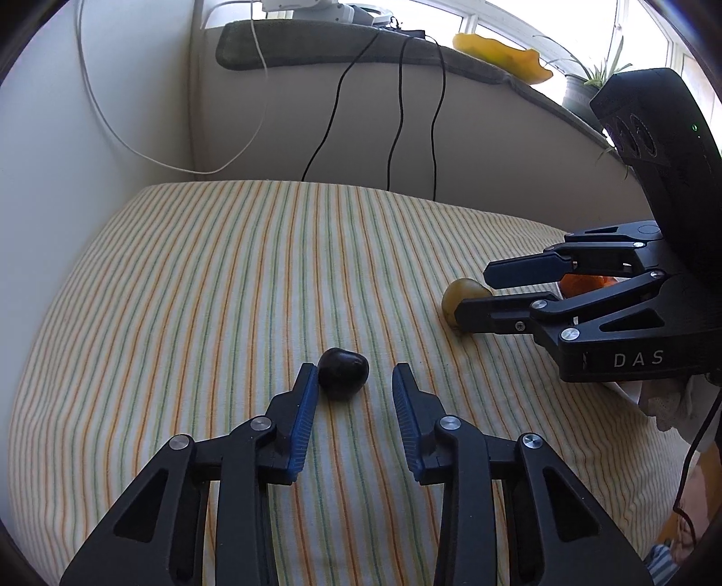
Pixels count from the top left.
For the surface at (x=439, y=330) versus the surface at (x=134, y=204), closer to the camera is the surface at (x=439, y=330).
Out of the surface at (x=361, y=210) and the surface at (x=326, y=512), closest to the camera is the surface at (x=326, y=512).
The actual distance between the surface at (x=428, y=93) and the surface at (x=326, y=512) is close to 17 inches.
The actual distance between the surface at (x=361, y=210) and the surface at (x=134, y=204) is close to 9 inches.
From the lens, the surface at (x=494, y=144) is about 14 inches away.
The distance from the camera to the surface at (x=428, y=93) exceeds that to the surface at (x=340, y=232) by 4 inches.
